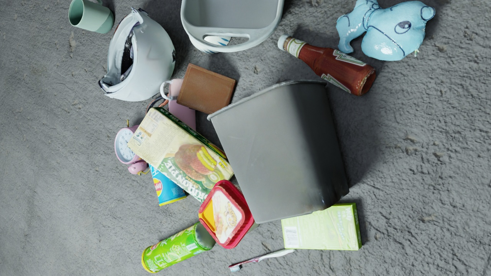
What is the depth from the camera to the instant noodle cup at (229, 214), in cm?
75.1
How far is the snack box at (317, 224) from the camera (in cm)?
70.0
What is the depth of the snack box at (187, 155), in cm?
81.1
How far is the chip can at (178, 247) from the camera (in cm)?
88.6
